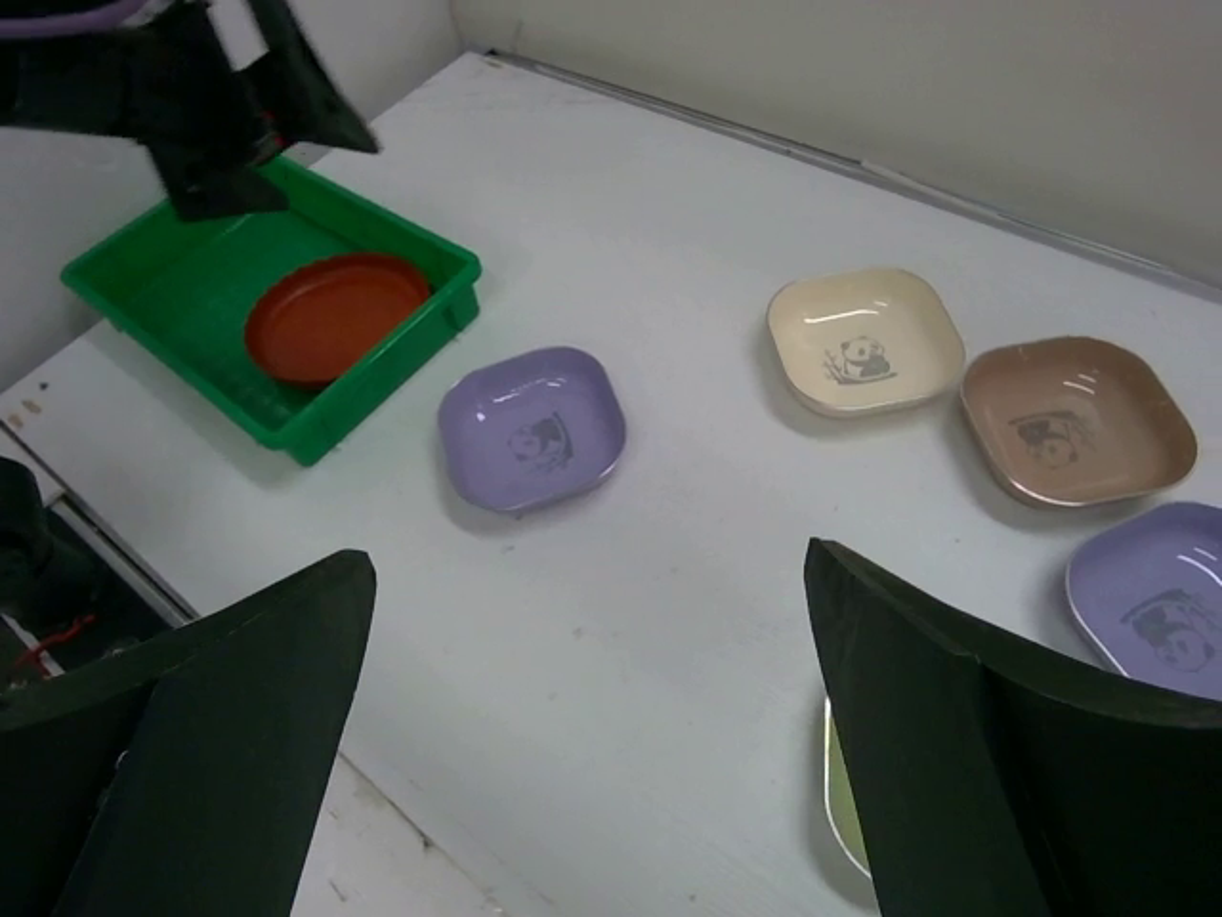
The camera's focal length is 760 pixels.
[request] Measure the lavender plate located at column 531, row 425 to the tan-pink plate located at column 1075, row 421, straight line. A rough figure will do.
[reply] 43 cm
[request] Does the cream plate located at column 867, row 339 fit in 18 cm of space side to side? Yes or no?
[reply] yes
[request] Tell me if the lavender plate located at column 531, row 425 would slide into a 8 cm opening without touching the sides. Yes or no?
[reply] no
[request] Where along the depth axis is the cream plate located at column 867, row 339, counting from the camera? A rough figure will do.
[reply] 65 cm
[request] Judging by the image, how wide do you think the tan-pink plate located at column 1075, row 421 is? A rough figure will do.
[reply] 14 cm
[request] Which is nearer to us in this shot, the green plastic bin located at column 176, row 285 or the tan-pink plate located at column 1075, row 421?
[reply] the tan-pink plate
[request] From this vantage point, how far off is the lavender plate located at column 531, row 425? A rough figure will do.
[reply] 63 cm
